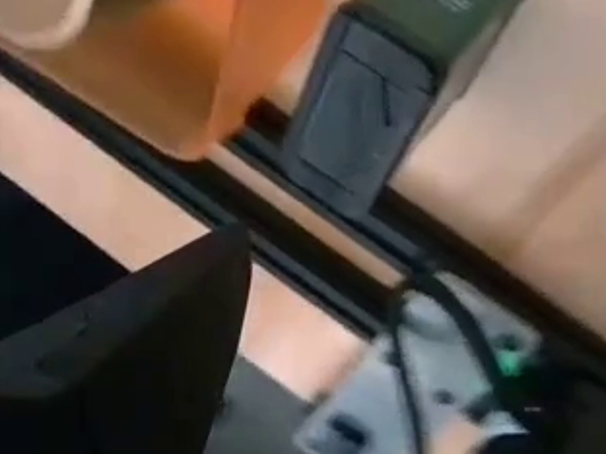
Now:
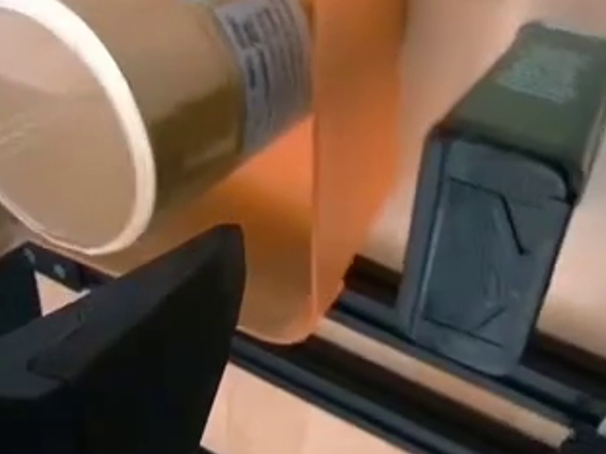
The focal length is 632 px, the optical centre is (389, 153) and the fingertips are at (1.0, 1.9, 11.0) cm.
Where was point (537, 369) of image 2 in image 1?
[385, 222]
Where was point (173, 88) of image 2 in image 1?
out of view
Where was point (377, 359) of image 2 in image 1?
[253, 186]
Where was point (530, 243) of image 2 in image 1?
[395, 119]
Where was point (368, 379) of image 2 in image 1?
[240, 200]
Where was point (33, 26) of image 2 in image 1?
out of view
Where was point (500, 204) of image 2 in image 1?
[379, 82]
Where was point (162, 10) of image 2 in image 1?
out of view
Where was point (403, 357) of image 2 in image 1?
[279, 191]
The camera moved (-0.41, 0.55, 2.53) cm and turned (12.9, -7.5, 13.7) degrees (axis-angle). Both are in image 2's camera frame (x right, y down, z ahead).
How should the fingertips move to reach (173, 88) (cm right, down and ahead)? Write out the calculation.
In image 1: out of view, so can't triangulate
Depth by eye: about 11.6 cm
Right of the camera = (x - centre x) * depth / focal length = (173 - 389) * 11.6 / 632 = -4.0 cm
Down from the camera = (y - centre y) * depth / focal length = (88 - 153) * 11.6 / 632 = -1.2 cm
Offset = (right, down, depth) - fingertips = (-4.0, -1.2, 11.6) - (1.0, 1.9, 11.0) = (-5.0, -3.1, 0.6) cm
Between the fingers? no
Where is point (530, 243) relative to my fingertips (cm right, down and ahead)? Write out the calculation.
In image 1: (395, 119)
Lens distortion: small
With the camera's turn undone = (395, 119) rotated by (-12.9, 7.5, -13.7) degrees = (487, 251)
Disparity in x = 487 - 530 = -43 px
Pixels from centre = 487 - 389 = 98 px
Depth = (focal length * move right - pixels from centre * move ahead) / disparity = (632 * (-0.41) - 98 * 2.53) / (-43) = (-259.12 - 247.94) / (-43) = -507.06 / (-43) = 11.8 cm
Right of the camera = (x - centre x) * depth / focal length = (530 - 389) * 11.8 / 632 = 2.6 cm
Down from the camera = (y - centre y) * depth / focal length = (243 - 153) * 11.8 / 632 = 1.7 cm
Offset = (right, down, depth) - fingertips = (2.6, 1.7, 11.8) - (1.0, 1.9, 11.0) = (1.6, -0.2, 0.8) cm
Between the fingers? maybe
